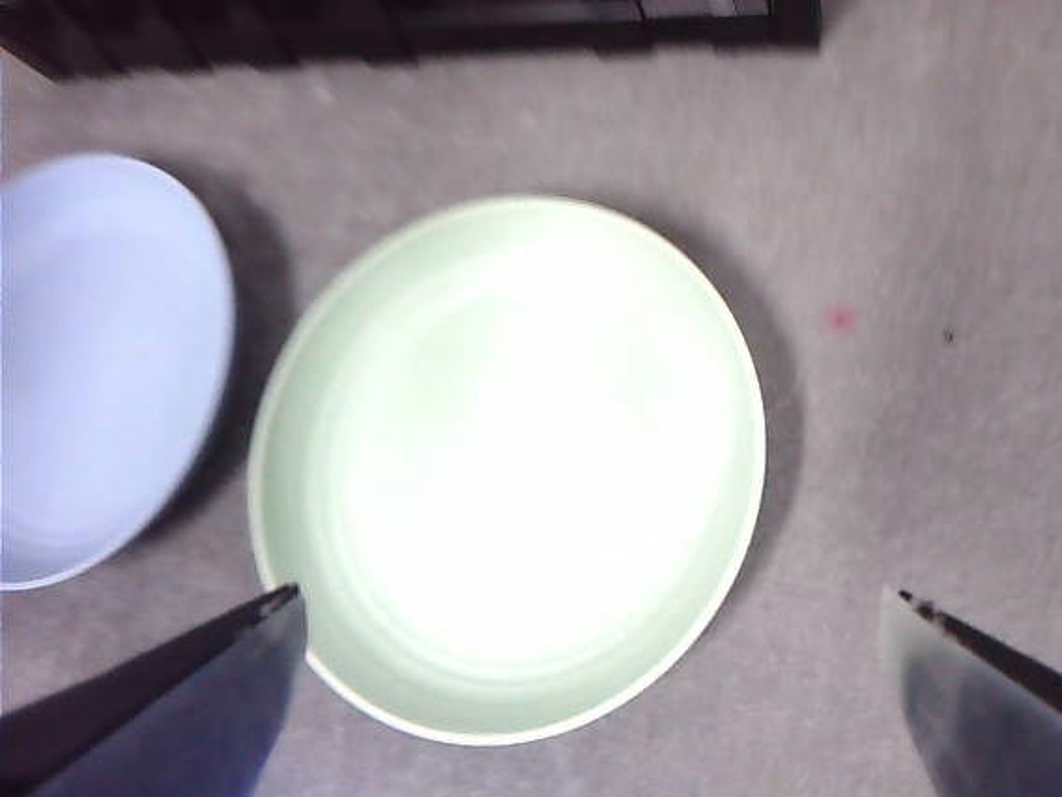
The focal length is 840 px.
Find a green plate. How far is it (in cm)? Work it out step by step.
Position in the image: (507, 466)
Opposite edges: (379, 242), (638, 695)
Apparent size = √((638 − 379)² + (695 − 242)²) = 522 px
Actual size ≈ 20.4 cm
Distance from the camera = focal length × actual size ÷ apparent size = 840 × 20.4 ÷ 522 = 32.8 cm
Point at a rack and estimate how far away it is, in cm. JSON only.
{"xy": [412, 28], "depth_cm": 36.6}
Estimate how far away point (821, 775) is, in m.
0.277
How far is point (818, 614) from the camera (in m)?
0.288
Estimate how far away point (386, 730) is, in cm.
32.3
